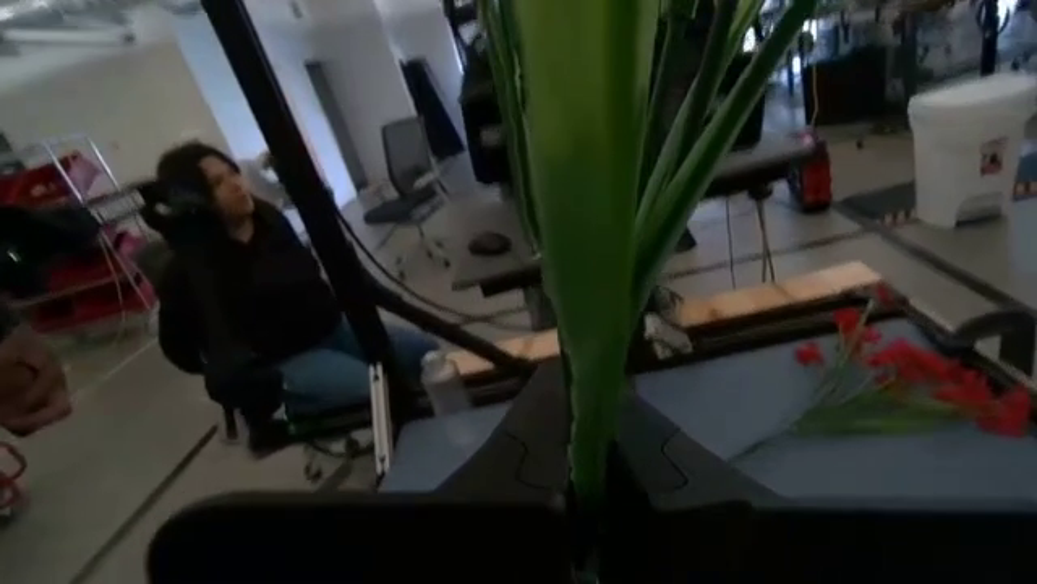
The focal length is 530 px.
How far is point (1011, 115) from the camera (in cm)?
231.3
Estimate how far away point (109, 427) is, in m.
2.95
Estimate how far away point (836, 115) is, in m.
4.49
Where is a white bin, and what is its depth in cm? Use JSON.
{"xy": [971, 138], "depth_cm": 237.0}
